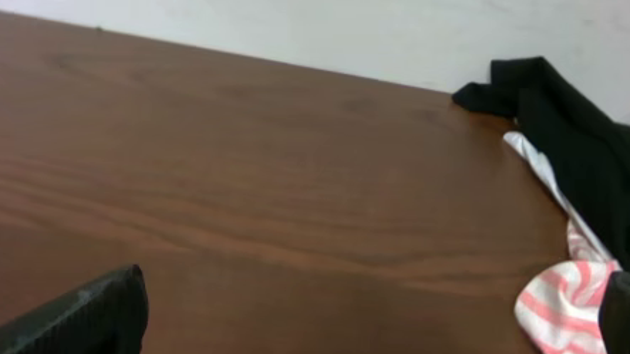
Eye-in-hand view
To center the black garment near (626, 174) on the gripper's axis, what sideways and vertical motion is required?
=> right 234 mm, down 139 mm
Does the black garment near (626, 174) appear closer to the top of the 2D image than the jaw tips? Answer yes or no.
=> yes
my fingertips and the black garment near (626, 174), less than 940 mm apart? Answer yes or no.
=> yes
